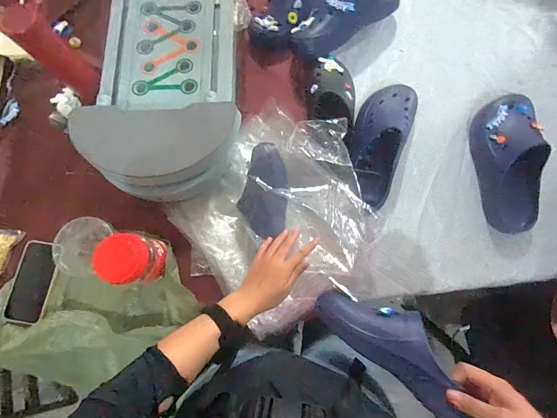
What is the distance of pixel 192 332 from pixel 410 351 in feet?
0.950

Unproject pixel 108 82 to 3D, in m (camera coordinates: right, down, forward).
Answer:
(-0.374, -0.280, 0.702)

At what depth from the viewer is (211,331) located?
0.422 meters

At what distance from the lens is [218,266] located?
2.054 feet

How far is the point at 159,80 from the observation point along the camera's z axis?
69.7cm

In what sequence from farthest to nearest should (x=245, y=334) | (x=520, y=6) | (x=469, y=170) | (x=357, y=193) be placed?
(x=520, y=6), (x=469, y=170), (x=357, y=193), (x=245, y=334)

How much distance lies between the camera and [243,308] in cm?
45.3

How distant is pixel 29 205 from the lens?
726mm

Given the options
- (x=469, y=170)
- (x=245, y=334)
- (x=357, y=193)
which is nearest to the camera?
(x=245, y=334)

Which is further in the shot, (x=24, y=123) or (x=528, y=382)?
(x=24, y=123)

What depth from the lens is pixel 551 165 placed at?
613 millimetres

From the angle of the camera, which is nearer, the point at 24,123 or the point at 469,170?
the point at 469,170

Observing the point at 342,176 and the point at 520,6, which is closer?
the point at 342,176

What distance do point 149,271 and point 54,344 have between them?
0.845 feet

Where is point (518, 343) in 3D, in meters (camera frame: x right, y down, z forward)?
(0.574, 0.323, 0.702)

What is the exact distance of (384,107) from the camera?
0.639 m

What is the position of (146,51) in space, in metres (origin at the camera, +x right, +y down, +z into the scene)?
(-0.293, -0.354, 0.707)

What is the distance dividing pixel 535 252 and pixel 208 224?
0.675 meters

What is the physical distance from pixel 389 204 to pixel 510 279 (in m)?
0.281

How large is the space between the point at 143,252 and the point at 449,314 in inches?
31.66

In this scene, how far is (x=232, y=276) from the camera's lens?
0.621 meters

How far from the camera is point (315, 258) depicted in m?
0.631

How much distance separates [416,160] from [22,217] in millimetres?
880
